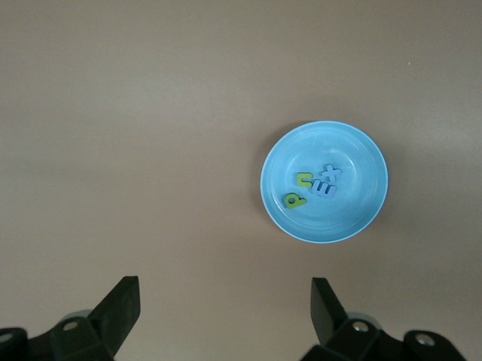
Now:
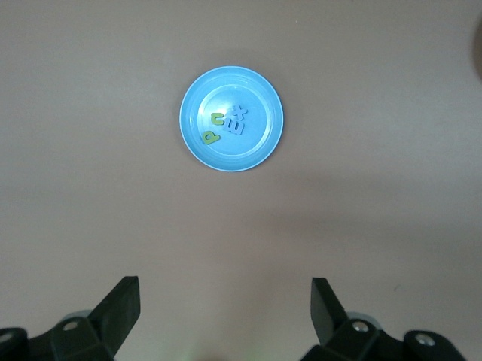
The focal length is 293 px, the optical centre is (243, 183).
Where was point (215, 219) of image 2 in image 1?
[288, 289]
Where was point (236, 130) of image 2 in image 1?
[326, 194]
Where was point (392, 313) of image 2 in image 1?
out of view
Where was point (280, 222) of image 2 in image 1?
[365, 300]
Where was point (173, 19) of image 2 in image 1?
[261, 59]
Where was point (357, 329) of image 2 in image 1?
on the gripper
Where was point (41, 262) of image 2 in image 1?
hidden
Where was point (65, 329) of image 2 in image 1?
on the gripper
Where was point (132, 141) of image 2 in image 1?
[200, 197]
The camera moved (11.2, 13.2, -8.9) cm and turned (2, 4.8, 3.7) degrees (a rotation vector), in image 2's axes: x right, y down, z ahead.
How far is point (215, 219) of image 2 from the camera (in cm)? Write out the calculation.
In image 1: (288, 289)
Lens distortion: small
Without the rotation = (288, 289) rotated by (-2, -4.8, -3.7) degrees = (271, 297)
Disparity in y = 297 − 219 = 78 px
Pixels from centre = 297 − 183 = 114 px
Depth = (focal length × move down − pixels from centre × move ahead) / disparity = (293 × 13.2 − 114 × (-8.9)) / 78 = (3867.6 − (-1014.6)) / 78 = 4882.2 / 78 = 62.6 cm
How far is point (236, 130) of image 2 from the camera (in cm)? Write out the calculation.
In image 1: (326, 194)
Lens distortion: small
Without the rotation = (326, 194) rotated by (-2, -4.8, -3.7) degrees = (301, 199)
Disparity in y = 199 − 130 = 69 px
Pixels from centre = 199 − 183 = 16 px
Depth = (focal length × move down − pixels from centre × move ahead) / disparity = (293 × 13.2 − 16 × (-8.9)) / 69 = (3867.6 − (-142.4)) / 69 = 4010 / 69 = 58.1 cm
